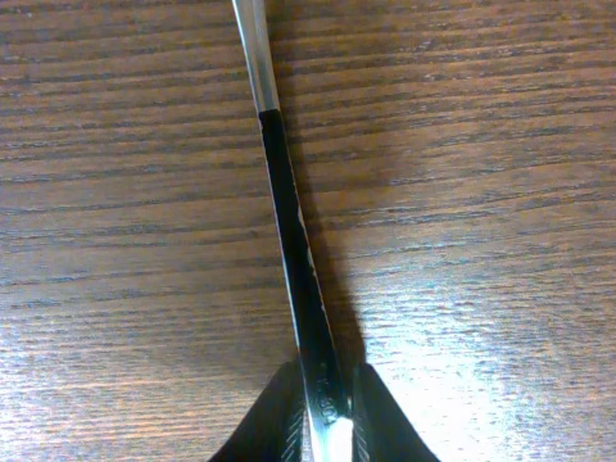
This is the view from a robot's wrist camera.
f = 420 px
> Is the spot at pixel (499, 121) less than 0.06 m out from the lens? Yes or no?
no
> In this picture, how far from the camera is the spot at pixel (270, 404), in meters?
roughly 0.071 m
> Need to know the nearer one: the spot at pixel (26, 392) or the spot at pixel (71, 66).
the spot at pixel (71, 66)
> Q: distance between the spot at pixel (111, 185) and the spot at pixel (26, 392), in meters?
roughly 0.055 m
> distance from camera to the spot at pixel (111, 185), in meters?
roughly 0.084 m
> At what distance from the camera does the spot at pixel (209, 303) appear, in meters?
roughly 0.092 m
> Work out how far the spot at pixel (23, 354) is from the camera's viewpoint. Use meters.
roughly 0.095 m
